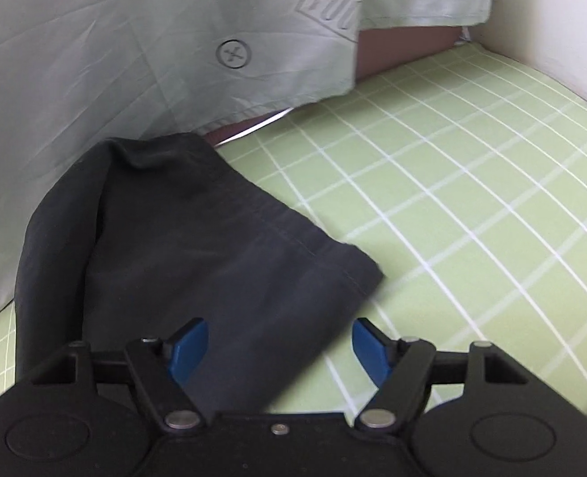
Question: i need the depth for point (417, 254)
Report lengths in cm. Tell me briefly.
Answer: Around 23.7 centimetres.

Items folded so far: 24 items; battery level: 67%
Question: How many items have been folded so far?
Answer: 24 items

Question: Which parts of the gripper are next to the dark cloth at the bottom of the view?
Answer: The blue-tipped fingers

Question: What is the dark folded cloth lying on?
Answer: A green surface with white lines

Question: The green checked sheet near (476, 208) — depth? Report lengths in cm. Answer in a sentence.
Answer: The camera is 24.8 centimetres from the green checked sheet near (476, 208).

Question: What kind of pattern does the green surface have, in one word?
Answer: Checked

